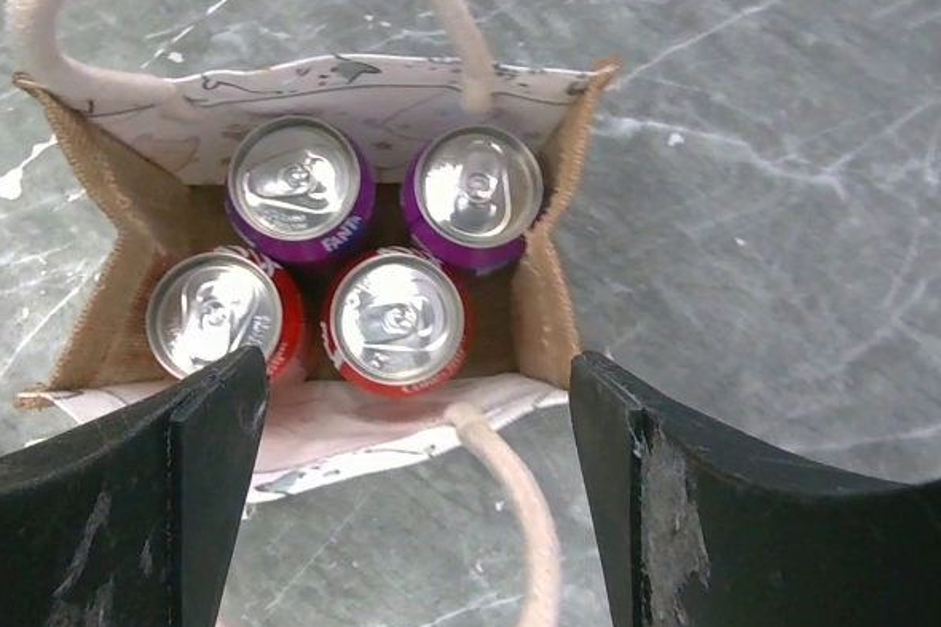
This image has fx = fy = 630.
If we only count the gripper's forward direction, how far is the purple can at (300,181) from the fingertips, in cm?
11.8 cm
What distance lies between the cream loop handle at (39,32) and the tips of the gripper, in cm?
12.4 cm
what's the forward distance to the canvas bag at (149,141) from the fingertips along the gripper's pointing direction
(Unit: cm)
14.5 cm
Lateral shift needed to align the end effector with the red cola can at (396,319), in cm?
left by 1.6 cm
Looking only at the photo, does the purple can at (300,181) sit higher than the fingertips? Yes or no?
yes
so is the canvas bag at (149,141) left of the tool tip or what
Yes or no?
yes
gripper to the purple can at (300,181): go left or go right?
left
